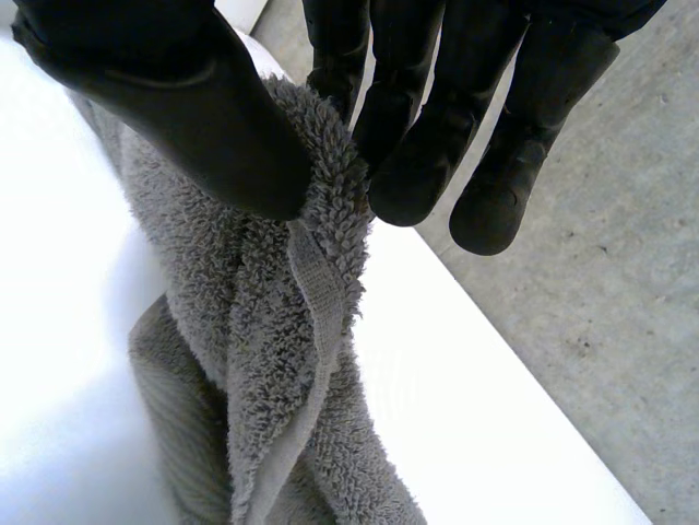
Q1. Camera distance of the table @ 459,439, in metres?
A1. It's 0.389 m away.

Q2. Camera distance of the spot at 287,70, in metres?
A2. It's 0.788 m away.

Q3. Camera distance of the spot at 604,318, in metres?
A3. It's 0.508 m away.

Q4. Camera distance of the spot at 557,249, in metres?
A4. It's 0.534 m away.

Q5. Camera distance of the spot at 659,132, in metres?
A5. It's 0.465 m away.

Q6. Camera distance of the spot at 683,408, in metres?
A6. It's 0.467 m away.

